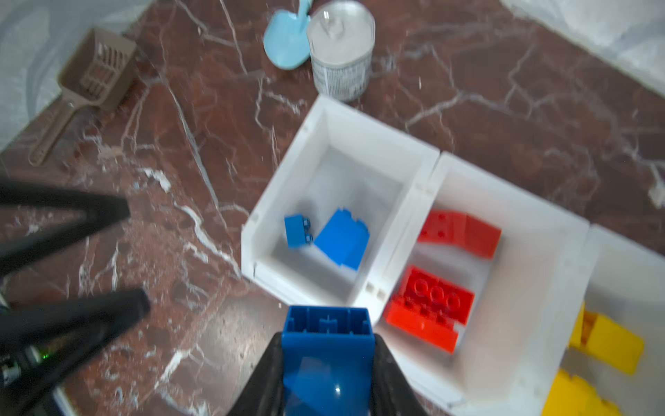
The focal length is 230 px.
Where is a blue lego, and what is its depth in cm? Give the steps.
Location: (326, 335)
Endpoints: (283, 361), (372, 361)
Size in pixels = 372 − 283 = 89 px
Real size ≈ 3.0 cm
Depth = focal length × real size / size in pixels = 230 × 3.0 / 89 = 7.8 cm
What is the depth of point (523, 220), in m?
0.205
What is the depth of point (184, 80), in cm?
33.3
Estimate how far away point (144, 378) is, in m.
0.266
